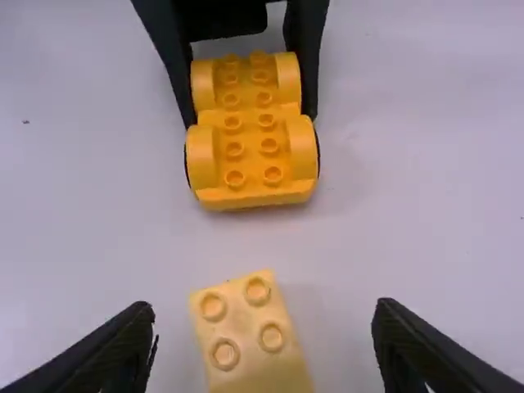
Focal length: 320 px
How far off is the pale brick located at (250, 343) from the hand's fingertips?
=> The pale brick located at (250, 343) is 1.7 cm away.
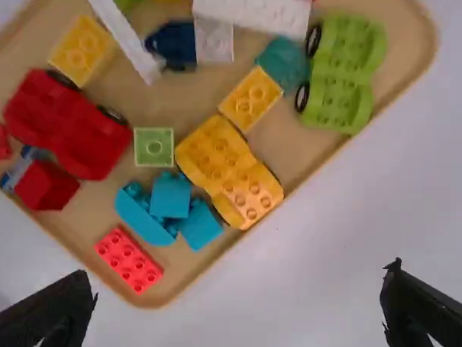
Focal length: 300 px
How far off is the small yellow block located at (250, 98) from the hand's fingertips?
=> The small yellow block located at (250, 98) is 18.3 cm away.
